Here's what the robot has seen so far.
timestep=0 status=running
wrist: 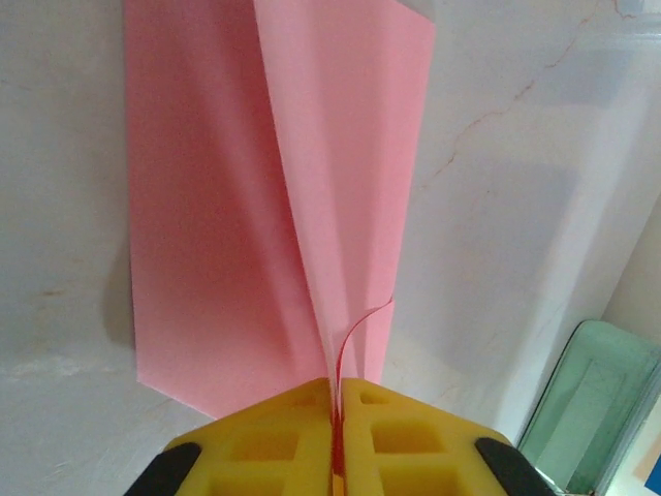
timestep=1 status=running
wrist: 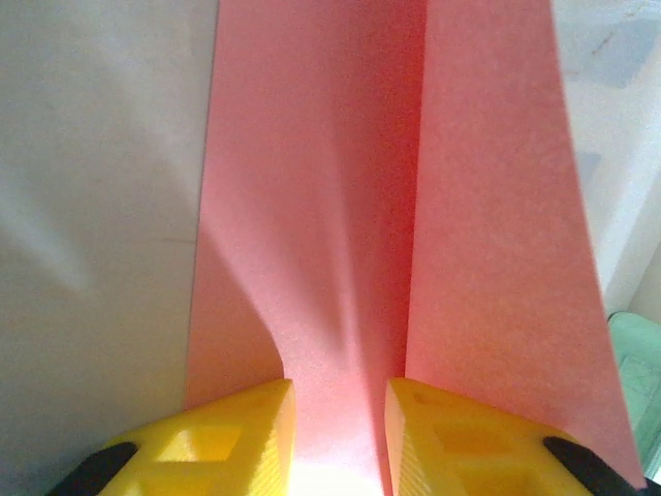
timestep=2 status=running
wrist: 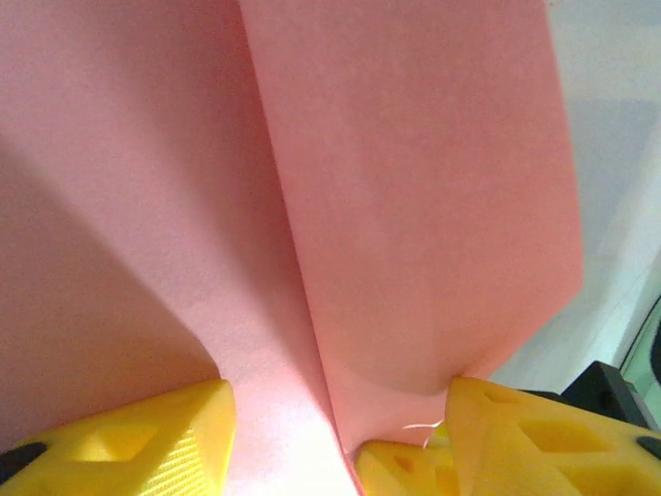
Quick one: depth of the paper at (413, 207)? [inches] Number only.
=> 3.9
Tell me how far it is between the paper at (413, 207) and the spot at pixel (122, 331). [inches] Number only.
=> 2.7
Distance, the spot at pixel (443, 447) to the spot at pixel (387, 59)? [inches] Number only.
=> 4.4
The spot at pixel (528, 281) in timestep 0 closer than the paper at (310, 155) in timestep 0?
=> no
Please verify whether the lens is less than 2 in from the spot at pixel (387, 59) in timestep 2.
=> no
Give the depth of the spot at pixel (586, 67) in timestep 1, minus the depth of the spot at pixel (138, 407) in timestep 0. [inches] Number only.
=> 1.7
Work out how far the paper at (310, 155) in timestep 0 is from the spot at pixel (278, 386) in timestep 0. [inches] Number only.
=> 3.0
